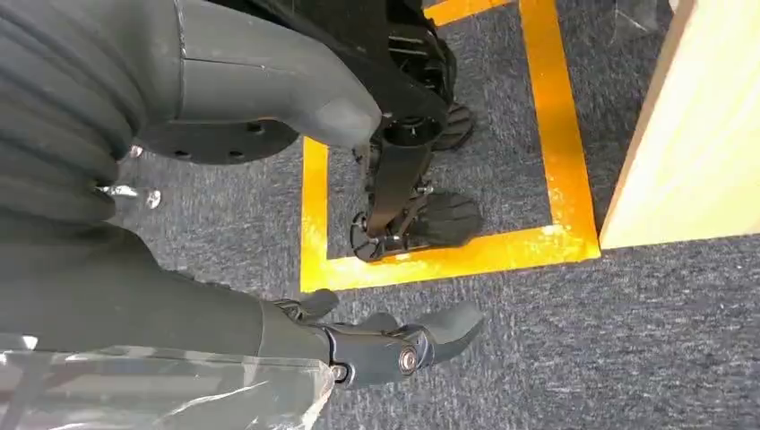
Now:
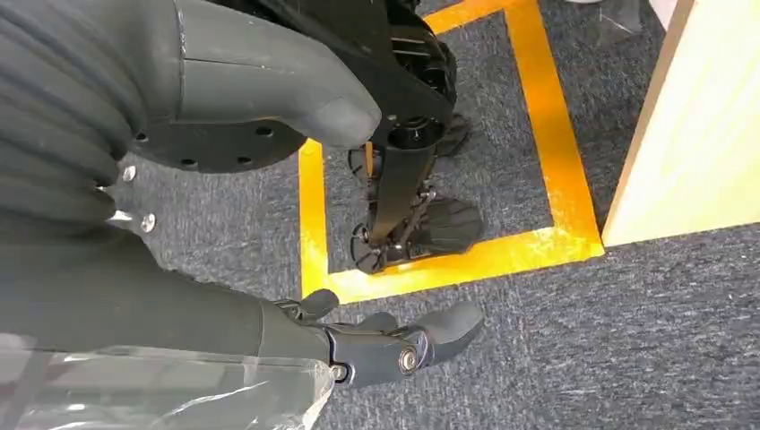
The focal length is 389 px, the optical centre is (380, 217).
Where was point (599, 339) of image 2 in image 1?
[588, 339]
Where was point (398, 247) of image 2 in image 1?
[396, 238]
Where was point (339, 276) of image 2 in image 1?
[337, 262]
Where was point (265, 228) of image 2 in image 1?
[268, 211]
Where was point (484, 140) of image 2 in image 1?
[488, 134]
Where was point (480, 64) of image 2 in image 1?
[490, 57]
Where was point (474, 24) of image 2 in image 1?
[487, 14]
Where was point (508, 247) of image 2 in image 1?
[505, 244]
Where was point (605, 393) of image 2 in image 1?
[590, 393]
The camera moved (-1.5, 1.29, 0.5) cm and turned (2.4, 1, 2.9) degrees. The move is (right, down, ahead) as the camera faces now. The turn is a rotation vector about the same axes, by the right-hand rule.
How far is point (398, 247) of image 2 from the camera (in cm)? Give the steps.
Same point in image 1: (396, 238)
Lens distortion: small
Corrected for the turn = (396, 238) rotated by (-2.4, -1, -2.9) degrees = (391, 254)
Disparity in x = 391 − 398 = -7 px, too small to triangulate
Depth ≈ 77.3 cm
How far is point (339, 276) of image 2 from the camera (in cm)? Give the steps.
Same point in image 1: (337, 262)
Lens distortion: small
Corrected for the turn = (337, 262) rotated by (-2.4, -1, -2.9) degrees = (333, 281)
Disparity in x = 333 − 339 = -6 px, too small to triangulate
Depth ≈ 88.4 cm
